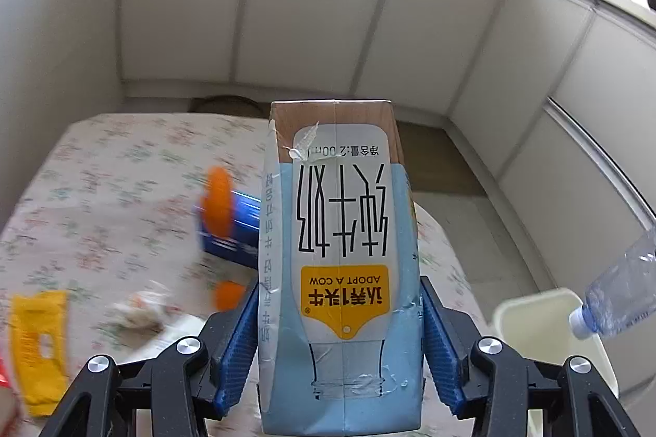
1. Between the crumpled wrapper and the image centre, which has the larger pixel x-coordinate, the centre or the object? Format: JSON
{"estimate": "the centre"}
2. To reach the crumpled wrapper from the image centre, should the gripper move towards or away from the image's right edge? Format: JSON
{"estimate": "away from"}
